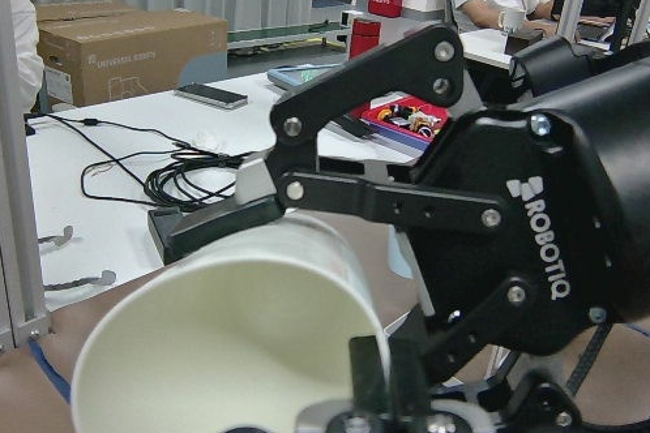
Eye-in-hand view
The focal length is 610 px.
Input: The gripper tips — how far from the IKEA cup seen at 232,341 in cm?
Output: 7.1 centimetres.
